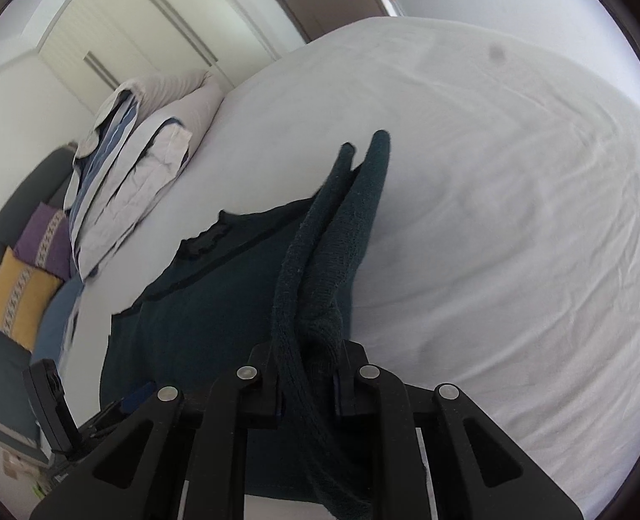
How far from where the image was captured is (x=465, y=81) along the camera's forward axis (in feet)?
0.713

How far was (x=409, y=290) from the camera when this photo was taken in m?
0.156

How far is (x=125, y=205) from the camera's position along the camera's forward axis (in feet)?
1.623

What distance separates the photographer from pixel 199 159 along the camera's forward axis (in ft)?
1.678

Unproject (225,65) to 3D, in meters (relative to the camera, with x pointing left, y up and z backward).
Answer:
(0.733, 1.552, -1.546)

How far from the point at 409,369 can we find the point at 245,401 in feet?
0.330

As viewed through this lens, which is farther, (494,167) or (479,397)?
(494,167)

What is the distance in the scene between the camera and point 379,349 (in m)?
0.147

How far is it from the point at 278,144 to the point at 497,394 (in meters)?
0.358

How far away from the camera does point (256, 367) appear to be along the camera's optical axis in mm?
81

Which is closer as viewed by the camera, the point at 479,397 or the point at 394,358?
the point at 479,397

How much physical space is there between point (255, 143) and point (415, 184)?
11.57 inches

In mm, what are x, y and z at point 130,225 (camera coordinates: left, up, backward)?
(462, 84, -515)

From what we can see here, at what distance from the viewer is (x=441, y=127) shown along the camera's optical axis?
198 mm

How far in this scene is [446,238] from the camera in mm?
158

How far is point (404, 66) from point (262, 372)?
43.0cm

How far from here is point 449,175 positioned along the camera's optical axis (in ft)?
0.562

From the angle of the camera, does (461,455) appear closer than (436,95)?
Yes

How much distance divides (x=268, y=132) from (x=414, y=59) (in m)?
0.274

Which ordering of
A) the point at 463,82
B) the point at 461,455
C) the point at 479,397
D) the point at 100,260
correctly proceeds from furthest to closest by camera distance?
the point at 100,260, the point at 463,82, the point at 479,397, the point at 461,455

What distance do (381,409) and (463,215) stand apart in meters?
0.143

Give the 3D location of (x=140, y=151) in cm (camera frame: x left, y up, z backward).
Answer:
(40.9, 25.1, -45.6)

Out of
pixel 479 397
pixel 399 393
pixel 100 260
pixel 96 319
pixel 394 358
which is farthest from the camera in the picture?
pixel 100 260
